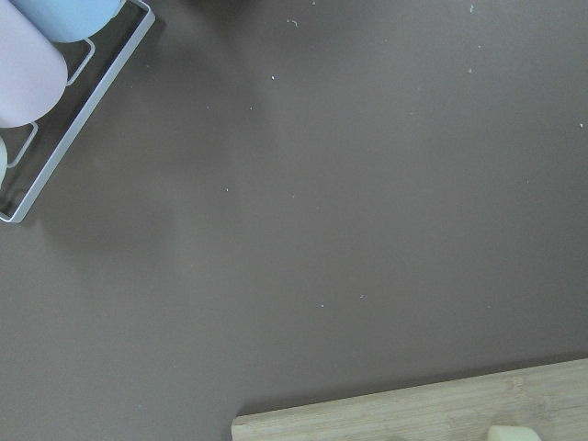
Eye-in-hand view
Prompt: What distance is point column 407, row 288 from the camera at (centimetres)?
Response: 38.2 centimetres

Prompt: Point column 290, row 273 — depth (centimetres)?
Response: 38.2 centimetres

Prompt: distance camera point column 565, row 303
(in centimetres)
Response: 38.3 centimetres

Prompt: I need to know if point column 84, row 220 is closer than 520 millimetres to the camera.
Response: Yes

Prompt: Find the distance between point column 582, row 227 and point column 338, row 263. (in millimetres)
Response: 225 millimetres

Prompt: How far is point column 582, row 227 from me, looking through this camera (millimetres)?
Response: 388 millimetres

